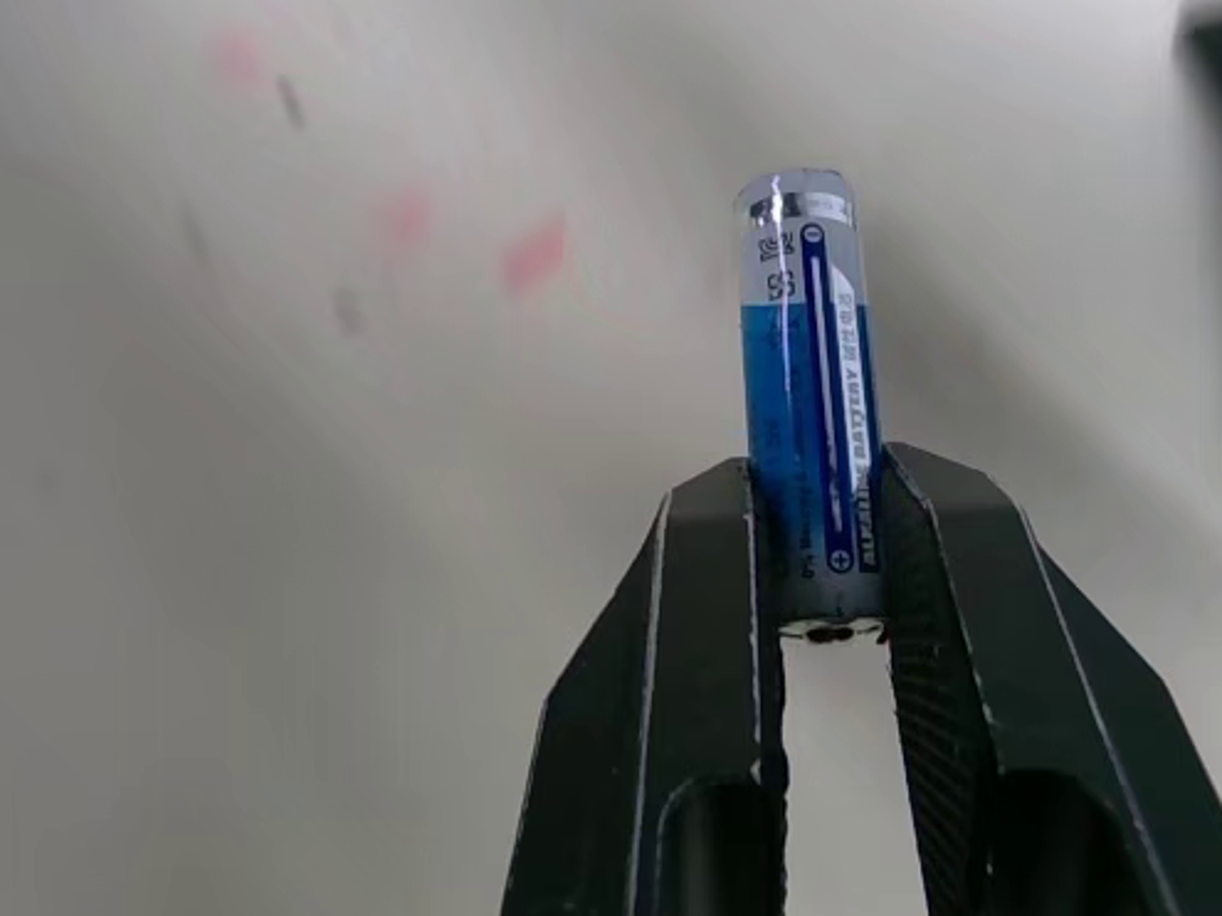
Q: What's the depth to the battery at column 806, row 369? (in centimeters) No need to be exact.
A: Roughly 10 centimeters.
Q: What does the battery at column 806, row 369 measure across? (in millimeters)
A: Just about 13 millimeters.
